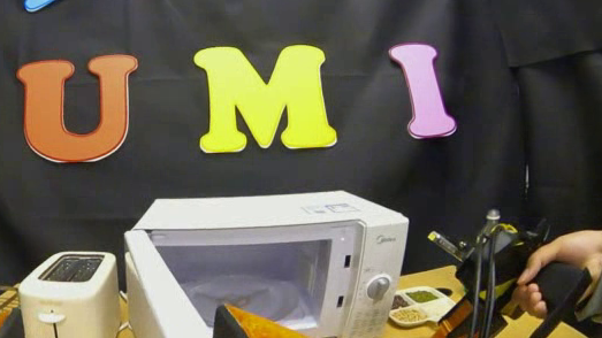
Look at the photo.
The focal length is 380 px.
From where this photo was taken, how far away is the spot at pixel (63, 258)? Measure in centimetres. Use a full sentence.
The depth of the spot at pixel (63, 258) is 49.2 cm.
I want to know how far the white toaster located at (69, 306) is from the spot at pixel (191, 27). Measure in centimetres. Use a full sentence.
The actual distance between the white toaster located at (69, 306) and the spot at pixel (191, 27) is close to 76.7 cm.
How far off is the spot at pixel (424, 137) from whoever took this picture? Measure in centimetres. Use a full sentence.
Relative to the camera, the spot at pixel (424, 137) sits at a depth of 99.4 cm.
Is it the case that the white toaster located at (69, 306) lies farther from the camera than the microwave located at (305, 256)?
No.
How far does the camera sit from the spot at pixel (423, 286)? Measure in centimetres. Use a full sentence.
Seen from the camera, the spot at pixel (423, 286) lies at a depth of 78.4 cm.
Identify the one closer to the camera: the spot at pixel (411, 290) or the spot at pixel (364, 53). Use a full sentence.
Depth-wise, of the spot at pixel (411, 290) and the spot at pixel (364, 53), the nearer is the spot at pixel (411, 290).
